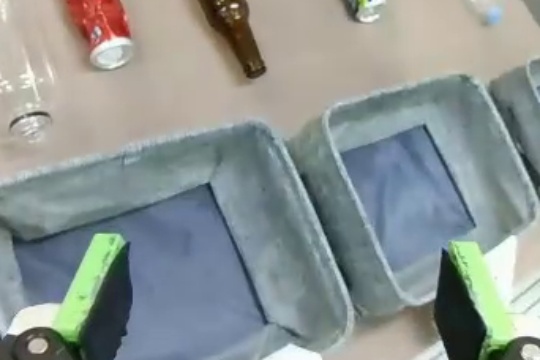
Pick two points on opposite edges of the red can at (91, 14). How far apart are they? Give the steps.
True size ≈ 6.0 cm
Endpoints: (72, 24), (121, 1)
Size in the image = √((121 − 72)² + (24 − 1)²) = 54 px
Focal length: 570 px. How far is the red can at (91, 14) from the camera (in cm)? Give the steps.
Distance from the camera = focal length × true size ÷ size in the image = 570 × 6.0 ÷ 54 = 63.3 cm
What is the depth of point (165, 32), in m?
0.689
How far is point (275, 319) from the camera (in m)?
0.540
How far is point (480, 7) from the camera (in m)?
0.994
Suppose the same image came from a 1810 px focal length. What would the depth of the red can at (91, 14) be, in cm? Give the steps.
Distance from the camera = focal length × true size ÷ size in the image = 1810 × 6.0 ÷ 54 = 201.1 cm
